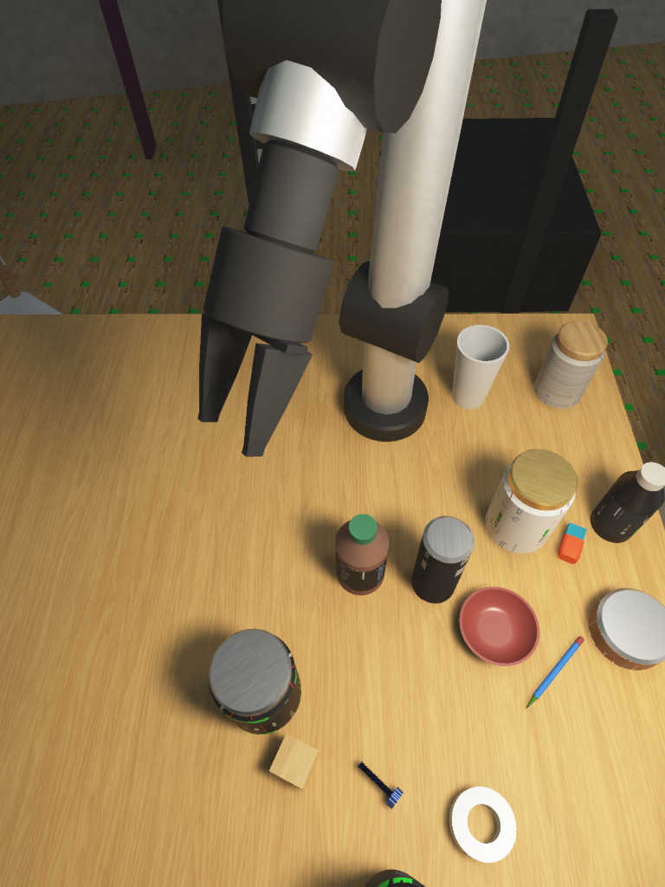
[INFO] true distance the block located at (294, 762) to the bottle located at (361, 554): 8.4 inches
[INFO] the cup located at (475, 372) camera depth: 30.4 inches
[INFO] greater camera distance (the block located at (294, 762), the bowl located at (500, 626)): the bowl
